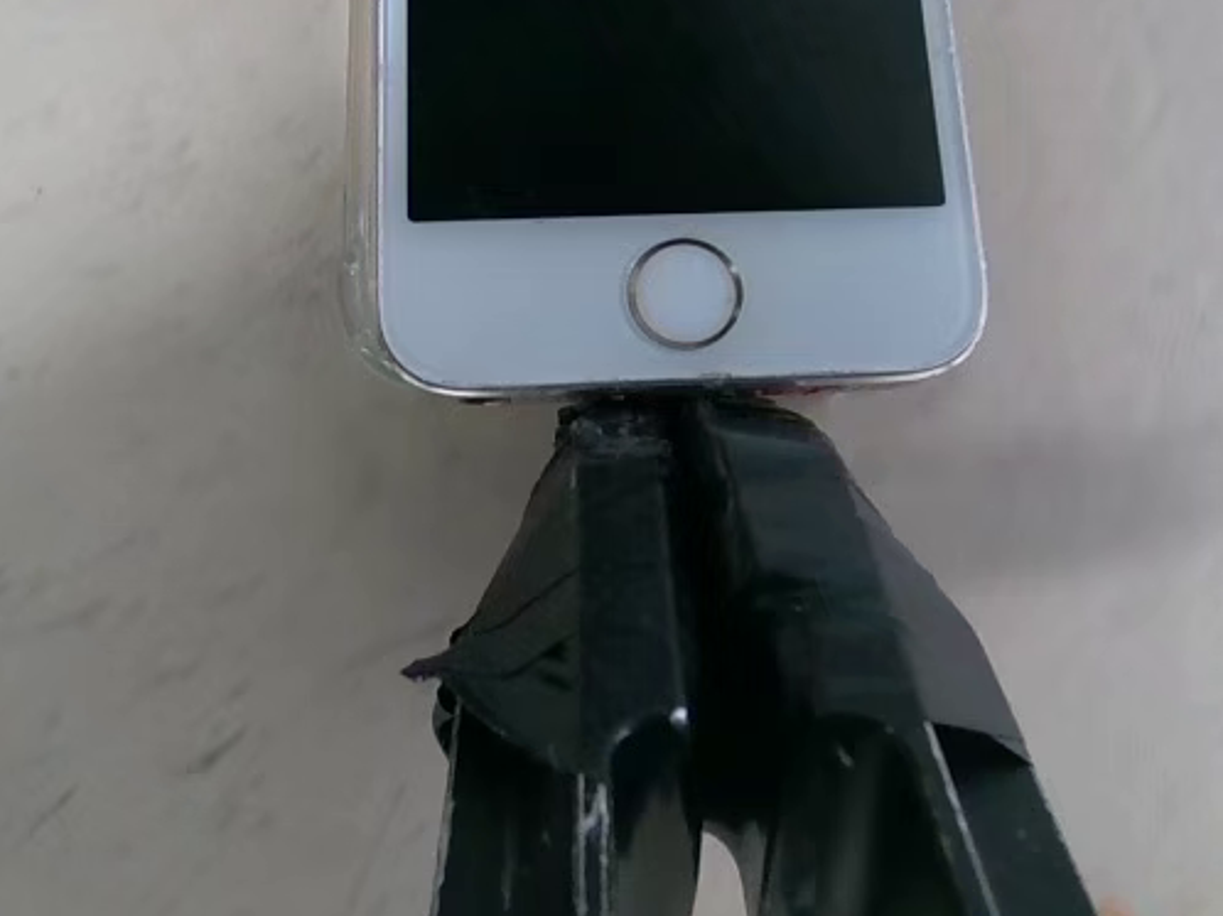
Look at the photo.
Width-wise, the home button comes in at 0.4 in.
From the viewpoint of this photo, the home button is 3.5 in away.
